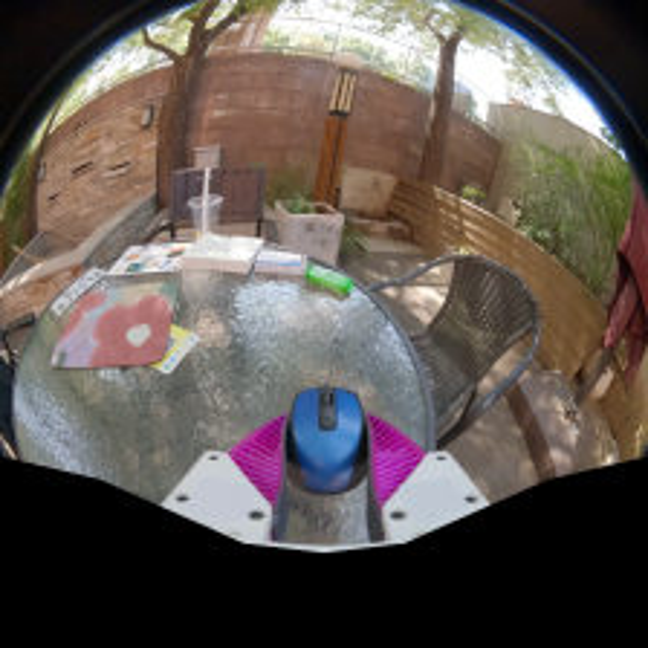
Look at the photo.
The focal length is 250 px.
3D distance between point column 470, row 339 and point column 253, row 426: 86.5 cm.
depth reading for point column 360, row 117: 260.2 cm.
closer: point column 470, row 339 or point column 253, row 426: Point column 253, row 426.
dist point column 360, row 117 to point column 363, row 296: 355.3 cm.
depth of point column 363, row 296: 47.6 cm.
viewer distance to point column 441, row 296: 211.7 cm.
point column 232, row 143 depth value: 241.0 cm.
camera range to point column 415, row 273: 89.1 cm.
